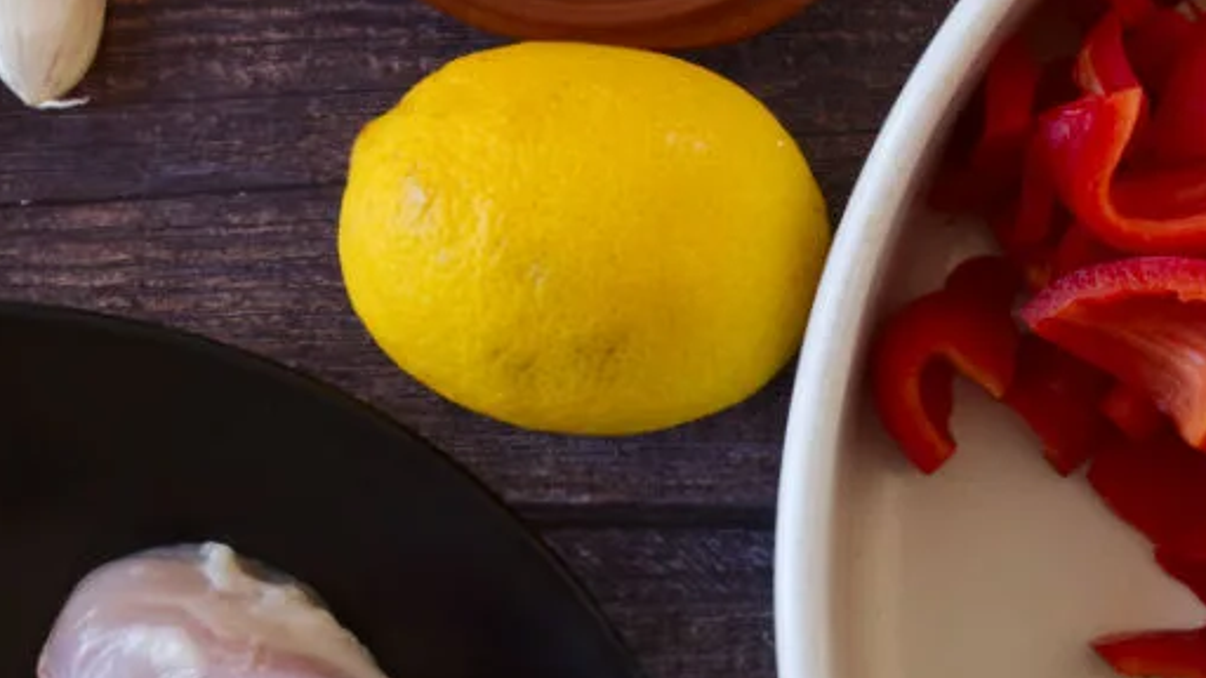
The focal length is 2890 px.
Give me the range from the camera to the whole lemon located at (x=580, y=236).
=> Its depth is about 45.9cm.
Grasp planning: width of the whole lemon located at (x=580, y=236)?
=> Probably around 6.1cm.
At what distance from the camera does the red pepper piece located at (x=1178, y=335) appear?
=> It's roughly 47.2cm from the lens.
